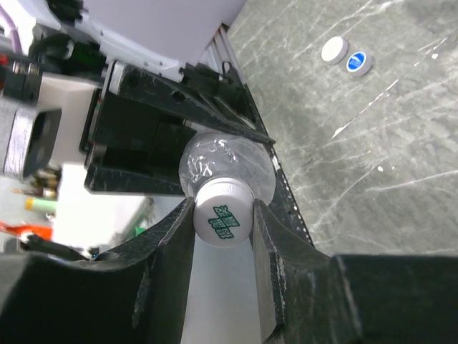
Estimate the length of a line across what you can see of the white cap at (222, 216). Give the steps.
True size ≈ 3.5 cm
Edges: (222, 246), (224, 178)
Size in pixels = √((224 - 222)² + (246 - 178)²) = 68 px
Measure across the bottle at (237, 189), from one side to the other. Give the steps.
True size ≈ 6.2 cm
Edges: (183, 189), (274, 189)
Size in pixels = 274 - 183 = 91 px
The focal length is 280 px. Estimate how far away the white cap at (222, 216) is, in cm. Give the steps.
Depth = focal length × true size / size in pixels = 280 × 3.5 / 68 = 14.4 cm
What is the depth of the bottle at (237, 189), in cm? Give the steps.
Depth = focal length × true size / size in pixels = 280 × 6.2 / 91 = 19.1 cm
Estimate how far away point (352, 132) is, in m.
0.389
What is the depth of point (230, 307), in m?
0.510
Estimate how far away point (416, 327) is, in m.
0.029
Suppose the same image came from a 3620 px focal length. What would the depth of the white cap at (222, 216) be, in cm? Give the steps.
Depth = focal length × true size / size in pixels = 3620 × 3.5 / 68 = 186.3 cm
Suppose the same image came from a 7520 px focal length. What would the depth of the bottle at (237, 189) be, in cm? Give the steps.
Depth = focal length × true size / size in pixels = 7520 × 6.2 / 91 = 512.4 cm
